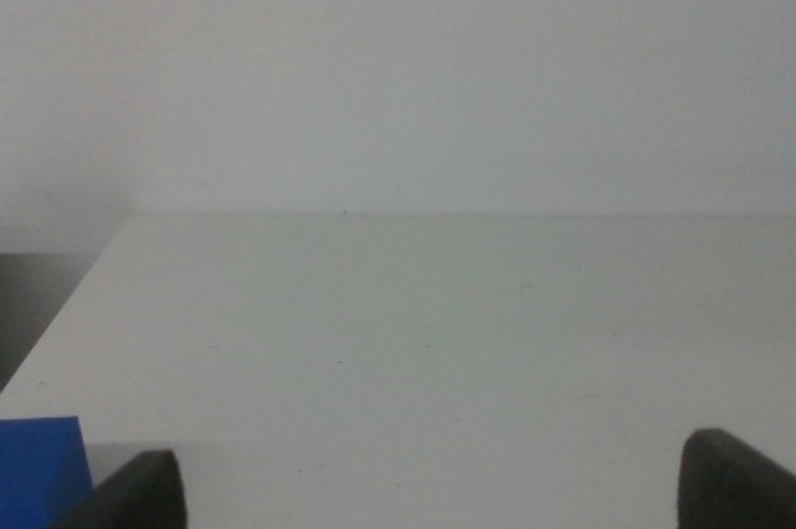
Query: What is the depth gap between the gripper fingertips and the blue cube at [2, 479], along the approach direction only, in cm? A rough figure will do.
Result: Around 16 centimeters to go.
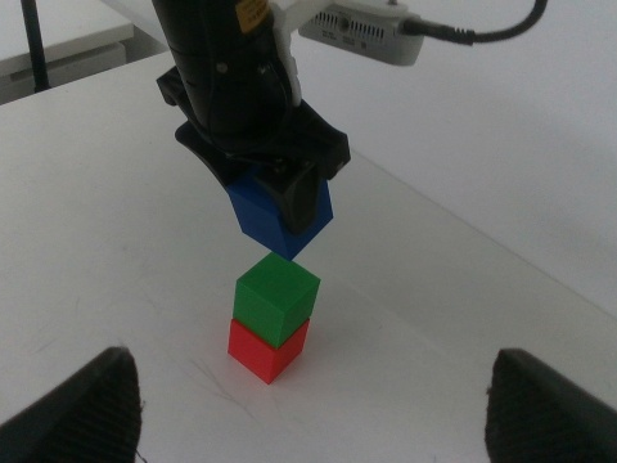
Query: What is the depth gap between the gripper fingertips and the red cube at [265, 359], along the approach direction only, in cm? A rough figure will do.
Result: Around 34 centimeters to go.
